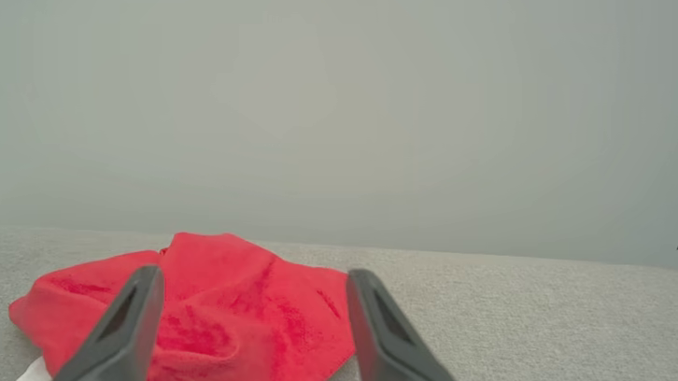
[INFO] viewer distance to the spot at <261, 75>: 63.5 cm.
[INFO] the spot at <10, 324> range from camera: 29.5 cm.
[INFO] the spot at <321, 164> distance from the spot at <324, 359>: 44.6 cm.
